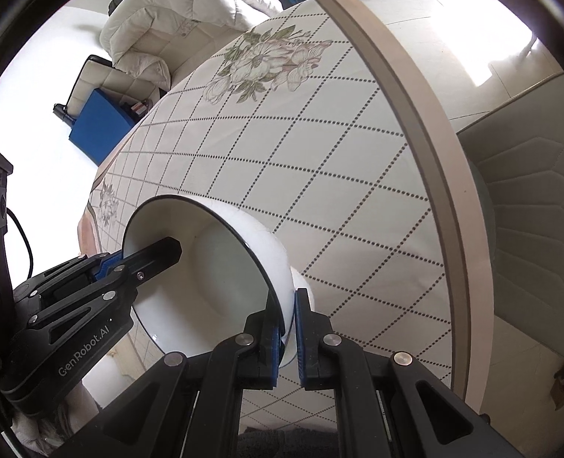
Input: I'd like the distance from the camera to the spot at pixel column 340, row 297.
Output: Its depth is about 24.0 cm.
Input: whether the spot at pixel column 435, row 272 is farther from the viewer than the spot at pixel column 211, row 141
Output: no
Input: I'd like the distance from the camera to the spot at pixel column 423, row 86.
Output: Approximately 17.1 cm.
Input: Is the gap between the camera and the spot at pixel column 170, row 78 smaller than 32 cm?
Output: no
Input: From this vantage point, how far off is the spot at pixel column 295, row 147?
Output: I'd say 24.5 cm.
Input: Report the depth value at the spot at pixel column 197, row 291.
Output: Approximately 16.4 cm.
